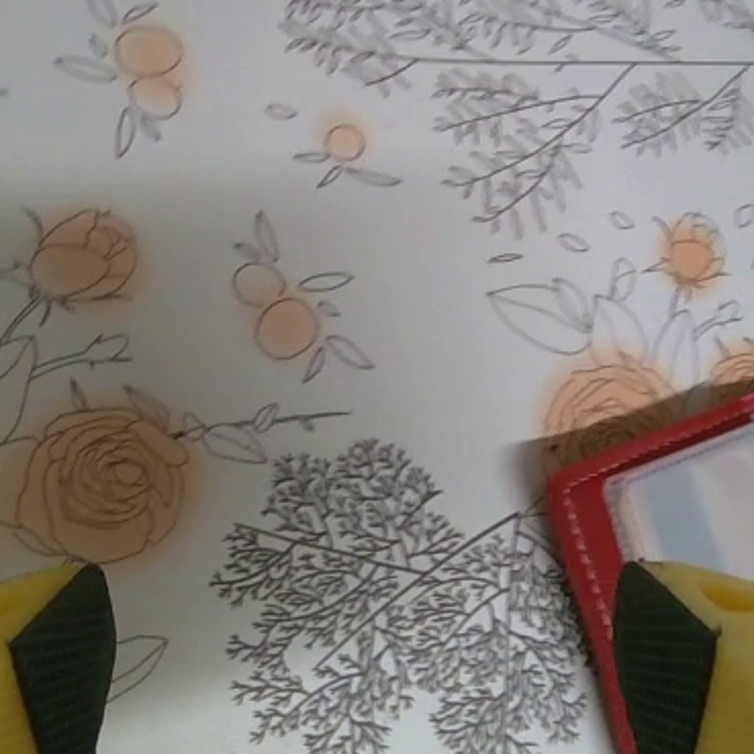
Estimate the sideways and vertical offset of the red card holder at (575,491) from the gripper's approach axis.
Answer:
4.3 cm to the right; 2.9 cm down
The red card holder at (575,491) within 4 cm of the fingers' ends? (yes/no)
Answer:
no
